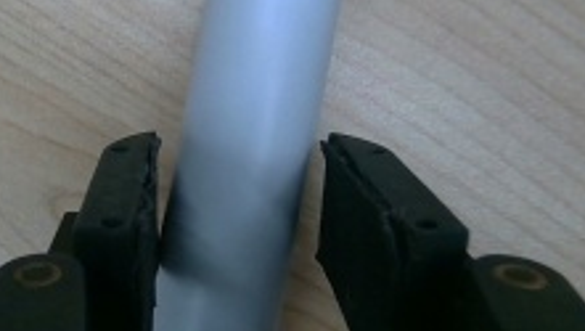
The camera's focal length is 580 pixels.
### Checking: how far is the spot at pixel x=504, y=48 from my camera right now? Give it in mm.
126 mm

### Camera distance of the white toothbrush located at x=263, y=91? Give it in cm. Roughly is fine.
9 cm

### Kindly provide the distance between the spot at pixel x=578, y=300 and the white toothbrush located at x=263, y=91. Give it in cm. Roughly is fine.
5 cm

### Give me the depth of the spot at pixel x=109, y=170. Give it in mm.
80 mm

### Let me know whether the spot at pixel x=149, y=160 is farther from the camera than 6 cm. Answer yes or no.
Yes

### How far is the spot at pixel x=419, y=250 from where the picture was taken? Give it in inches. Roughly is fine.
3 in

